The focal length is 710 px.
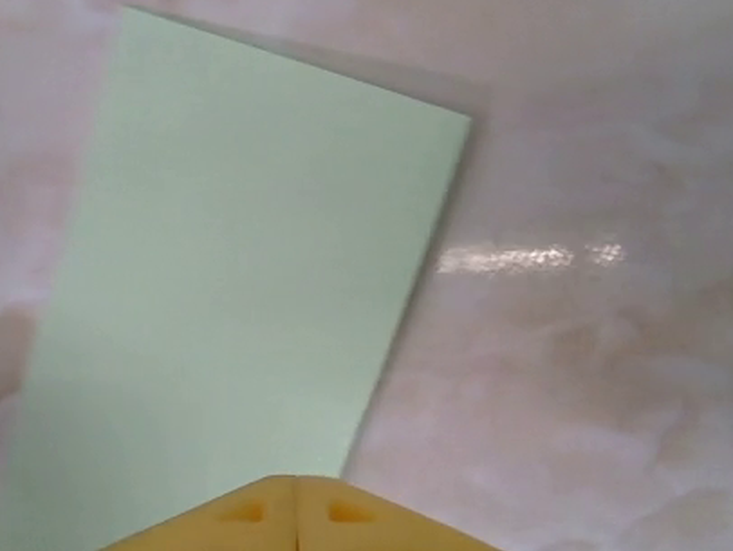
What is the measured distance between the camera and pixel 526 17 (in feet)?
0.44

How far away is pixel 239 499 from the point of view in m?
0.08

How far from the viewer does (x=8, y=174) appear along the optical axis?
0.600 feet

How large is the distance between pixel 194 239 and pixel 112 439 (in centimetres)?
5.7

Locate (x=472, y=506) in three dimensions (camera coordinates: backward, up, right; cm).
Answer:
(-14.5, -4.6, 2.1)

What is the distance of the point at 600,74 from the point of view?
0.427 ft

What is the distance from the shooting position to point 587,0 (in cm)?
13.0

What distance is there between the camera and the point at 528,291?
5.42 inches

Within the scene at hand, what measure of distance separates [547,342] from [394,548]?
7.3 cm

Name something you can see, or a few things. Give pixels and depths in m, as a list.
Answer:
- marbled bench (658, 255): 0.129 m

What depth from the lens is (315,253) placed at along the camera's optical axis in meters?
0.15

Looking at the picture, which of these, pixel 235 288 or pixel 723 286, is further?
pixel 235 288

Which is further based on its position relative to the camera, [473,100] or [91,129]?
[91,129]

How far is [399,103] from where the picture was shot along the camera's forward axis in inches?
5.65

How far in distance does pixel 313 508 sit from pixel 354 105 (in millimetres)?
90

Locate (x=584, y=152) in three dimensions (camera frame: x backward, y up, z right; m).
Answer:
(-0.132, 0.022, 0.039)

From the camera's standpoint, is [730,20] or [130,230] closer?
[730,20]
